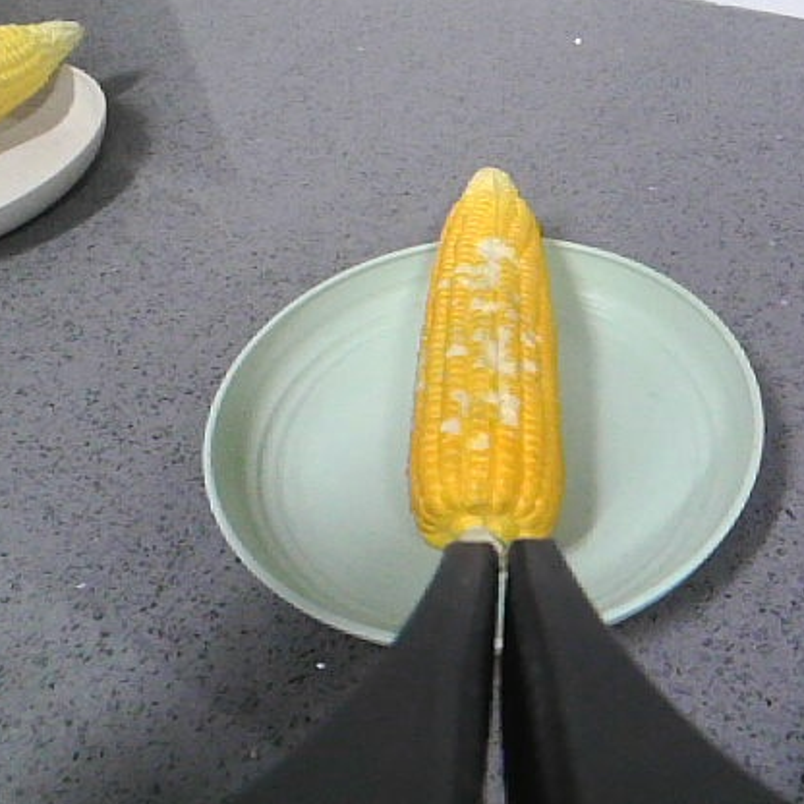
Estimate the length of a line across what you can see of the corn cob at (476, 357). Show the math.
True span ≈ 4.5 cm
Edge pixels: (420, 359), (557, 355)
Apparent span = √((557 − 420)² + (359 − 355)²) = 137 px
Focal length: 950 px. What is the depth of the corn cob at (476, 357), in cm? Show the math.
Depth = focal length × true span ÷ apparent span = 950 × 4.5 ÷ 137 = 31.2 cm
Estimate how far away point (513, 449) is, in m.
0.291
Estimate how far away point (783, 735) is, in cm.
26.1
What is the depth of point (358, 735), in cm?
7.4
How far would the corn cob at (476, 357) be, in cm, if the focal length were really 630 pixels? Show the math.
Depth = focal length × true span ÷ apparent span = 630 × 4.5 ÷ 137 = 20.7 cm
